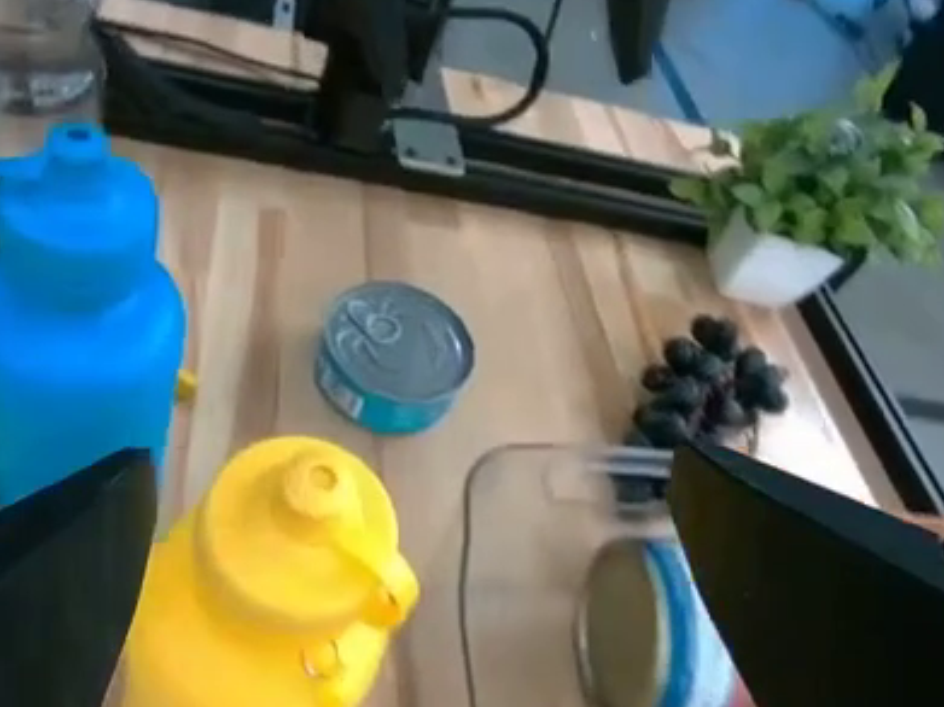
[request] Robot, how far are your fingertips from the tin can located at [399, 358]?
[reply] 31.5 centimeters
